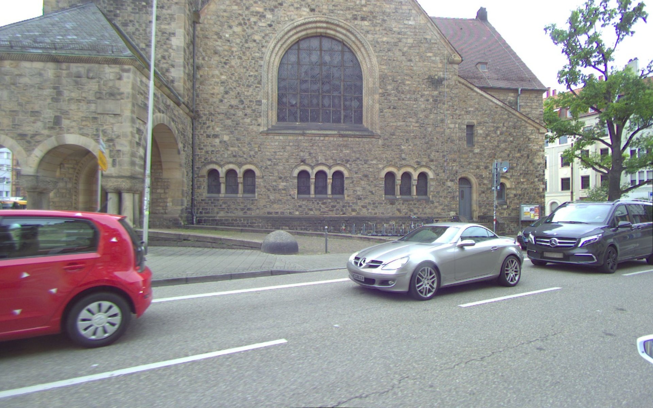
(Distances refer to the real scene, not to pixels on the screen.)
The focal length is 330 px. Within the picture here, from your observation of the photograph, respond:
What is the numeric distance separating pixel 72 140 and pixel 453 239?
45.0 ft

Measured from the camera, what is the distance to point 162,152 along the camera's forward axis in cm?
1735

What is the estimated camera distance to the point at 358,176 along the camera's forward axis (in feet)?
66.7

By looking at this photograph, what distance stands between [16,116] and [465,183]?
22.8m

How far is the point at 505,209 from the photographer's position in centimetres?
2238

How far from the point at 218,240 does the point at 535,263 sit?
10.3 metres

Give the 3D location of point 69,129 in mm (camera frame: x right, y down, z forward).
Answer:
(-9381, -2689, 12097)

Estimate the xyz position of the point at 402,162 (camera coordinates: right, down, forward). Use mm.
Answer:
(4493, -2631, 20550)

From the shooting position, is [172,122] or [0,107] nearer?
[0,107]

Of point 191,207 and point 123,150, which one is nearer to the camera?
point 123,150

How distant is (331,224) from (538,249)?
39.6ft

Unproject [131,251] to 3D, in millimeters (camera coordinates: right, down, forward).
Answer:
(-2391, 519, 4059)

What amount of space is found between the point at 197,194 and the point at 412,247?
16.3 m

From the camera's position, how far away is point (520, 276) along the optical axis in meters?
7.36

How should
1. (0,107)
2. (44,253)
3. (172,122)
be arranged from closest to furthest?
(44,253) → (0,107) → (172,122)

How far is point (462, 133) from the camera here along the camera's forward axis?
22.1 metres

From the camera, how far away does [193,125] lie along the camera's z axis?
19.5 m

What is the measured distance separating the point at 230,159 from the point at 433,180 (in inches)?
484

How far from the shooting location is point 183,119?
1834 cm

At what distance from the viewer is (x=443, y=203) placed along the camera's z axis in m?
20.8

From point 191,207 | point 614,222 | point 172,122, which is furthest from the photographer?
point 191,207

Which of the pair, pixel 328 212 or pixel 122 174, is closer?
pixel 122 174

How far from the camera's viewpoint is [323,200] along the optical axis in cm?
2017
